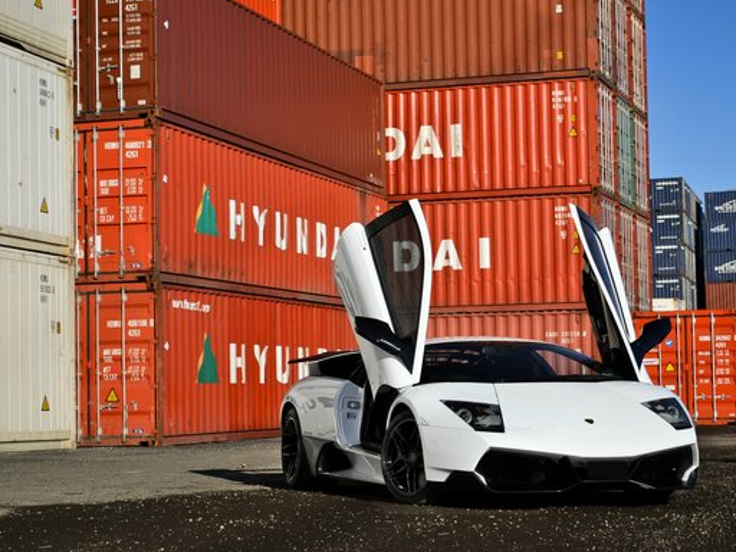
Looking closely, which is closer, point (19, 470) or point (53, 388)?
point (19, 470)

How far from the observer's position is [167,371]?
19522 millimetres

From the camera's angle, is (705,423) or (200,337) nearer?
(200,337)

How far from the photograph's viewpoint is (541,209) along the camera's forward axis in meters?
26.3

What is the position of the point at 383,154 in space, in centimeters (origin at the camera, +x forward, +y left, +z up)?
(2736, -29, 231)

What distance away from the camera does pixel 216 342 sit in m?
20.8

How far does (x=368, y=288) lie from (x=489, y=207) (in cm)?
1766

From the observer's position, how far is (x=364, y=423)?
9368 mm

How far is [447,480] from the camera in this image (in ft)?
26.9

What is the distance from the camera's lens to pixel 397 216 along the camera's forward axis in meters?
8.91

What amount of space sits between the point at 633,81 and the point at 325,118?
7.65 m

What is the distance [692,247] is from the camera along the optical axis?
6363 centimetres

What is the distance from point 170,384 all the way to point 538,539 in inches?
527

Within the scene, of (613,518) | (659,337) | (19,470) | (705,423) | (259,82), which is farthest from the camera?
(705,423)

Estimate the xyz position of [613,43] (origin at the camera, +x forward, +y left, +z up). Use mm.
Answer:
(27705, -4725, 4476)

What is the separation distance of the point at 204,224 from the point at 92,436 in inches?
135

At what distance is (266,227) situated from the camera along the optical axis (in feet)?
74.3

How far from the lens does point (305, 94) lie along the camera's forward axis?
24499mm

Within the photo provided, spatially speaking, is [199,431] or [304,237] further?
[304,237]

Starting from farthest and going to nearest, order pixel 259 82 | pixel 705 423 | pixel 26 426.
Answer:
pixel 705 423 → pixel 259 82 → pixel 26 426

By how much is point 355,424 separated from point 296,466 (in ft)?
2.59

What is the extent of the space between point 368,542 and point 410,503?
195 centimetres

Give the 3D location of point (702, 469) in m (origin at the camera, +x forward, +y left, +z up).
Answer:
(11.79, -2.74, -1.59)
